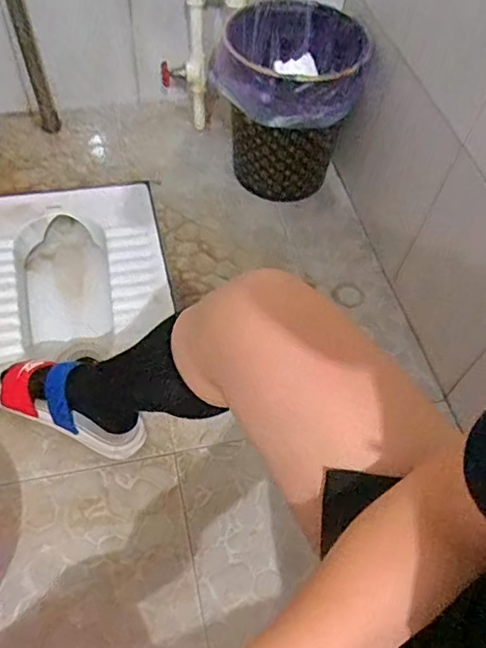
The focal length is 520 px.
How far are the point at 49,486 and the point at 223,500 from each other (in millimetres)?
251

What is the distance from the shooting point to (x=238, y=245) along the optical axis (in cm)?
101.8

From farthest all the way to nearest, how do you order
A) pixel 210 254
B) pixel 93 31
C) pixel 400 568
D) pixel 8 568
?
pixel 93 31, pixel 210 254, pixel 8 568, pixel 400 568

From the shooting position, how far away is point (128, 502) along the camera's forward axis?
0.728m

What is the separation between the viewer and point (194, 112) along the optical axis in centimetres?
118.8

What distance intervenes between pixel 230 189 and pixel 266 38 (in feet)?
0.899

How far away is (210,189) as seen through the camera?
43.34 inches

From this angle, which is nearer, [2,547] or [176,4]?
[2,547]

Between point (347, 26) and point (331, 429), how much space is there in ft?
2.638

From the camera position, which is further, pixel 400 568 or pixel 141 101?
pixel 141 101

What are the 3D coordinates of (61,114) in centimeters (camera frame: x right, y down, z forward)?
(-40.2, -46.1, 120.4)

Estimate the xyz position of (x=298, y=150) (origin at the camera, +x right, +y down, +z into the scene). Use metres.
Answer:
(0.102, -0.313, 0.980)

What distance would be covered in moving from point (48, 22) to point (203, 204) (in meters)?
0.466

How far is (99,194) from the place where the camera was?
3.514ft

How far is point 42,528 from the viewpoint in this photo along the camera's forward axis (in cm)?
69.7

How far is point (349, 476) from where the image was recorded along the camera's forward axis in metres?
0.419

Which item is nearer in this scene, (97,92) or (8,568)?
(8,568)

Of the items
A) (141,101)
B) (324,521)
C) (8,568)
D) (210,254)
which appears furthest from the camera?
(141,101)

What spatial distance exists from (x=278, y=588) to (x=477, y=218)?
574 mm

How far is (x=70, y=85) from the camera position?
3.854ft

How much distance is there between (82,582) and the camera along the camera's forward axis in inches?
25.97

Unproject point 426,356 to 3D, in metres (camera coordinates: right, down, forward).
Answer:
(0.313, 0.056, 0.882)
